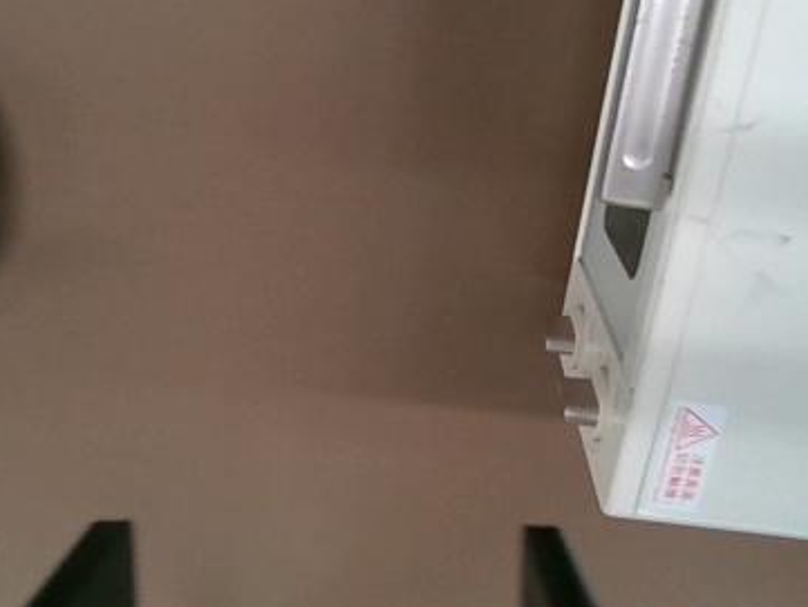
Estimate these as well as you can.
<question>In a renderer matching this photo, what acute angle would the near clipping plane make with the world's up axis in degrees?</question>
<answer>65</answer>
